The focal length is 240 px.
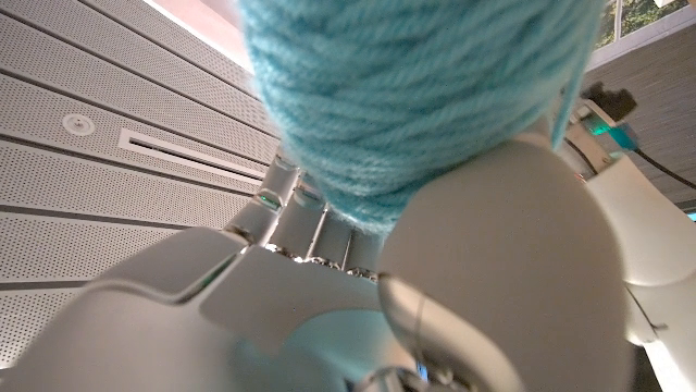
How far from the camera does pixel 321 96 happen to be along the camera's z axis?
0.235 feet

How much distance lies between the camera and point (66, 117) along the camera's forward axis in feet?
2.782

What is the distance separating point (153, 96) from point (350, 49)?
4.664 ft

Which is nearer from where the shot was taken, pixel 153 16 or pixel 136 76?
pixel 136 76

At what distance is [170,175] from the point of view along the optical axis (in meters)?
1.056

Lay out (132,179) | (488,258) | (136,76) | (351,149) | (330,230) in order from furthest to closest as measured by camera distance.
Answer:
(136,76) > (132,179) > (330,230) > (351,149) > (488,258)

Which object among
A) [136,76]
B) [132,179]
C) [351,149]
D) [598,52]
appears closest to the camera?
[351,149]

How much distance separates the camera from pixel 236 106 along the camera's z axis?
1.426 m

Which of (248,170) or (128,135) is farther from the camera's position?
(248,170)

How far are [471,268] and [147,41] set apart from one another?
1.627m

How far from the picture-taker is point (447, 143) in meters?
0.068

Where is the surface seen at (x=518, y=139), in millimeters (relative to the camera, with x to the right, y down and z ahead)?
(46, -17, 67)

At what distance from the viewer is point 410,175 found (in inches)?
2.89

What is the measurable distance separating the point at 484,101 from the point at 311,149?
0.051 metres

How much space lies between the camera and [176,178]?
1.073 metres

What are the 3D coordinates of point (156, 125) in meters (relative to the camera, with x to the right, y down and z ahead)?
(-0.862, -0.320, 1.063)

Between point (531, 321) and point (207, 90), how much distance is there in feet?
5.290

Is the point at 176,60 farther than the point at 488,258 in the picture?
Yes

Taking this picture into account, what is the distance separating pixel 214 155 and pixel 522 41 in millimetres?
1412

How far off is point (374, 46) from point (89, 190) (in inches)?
47.58

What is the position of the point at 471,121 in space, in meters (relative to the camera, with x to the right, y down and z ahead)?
(0.032, -0.021, 0.065)

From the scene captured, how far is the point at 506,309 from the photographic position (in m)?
0.049

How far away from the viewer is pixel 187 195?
1091 millimetres
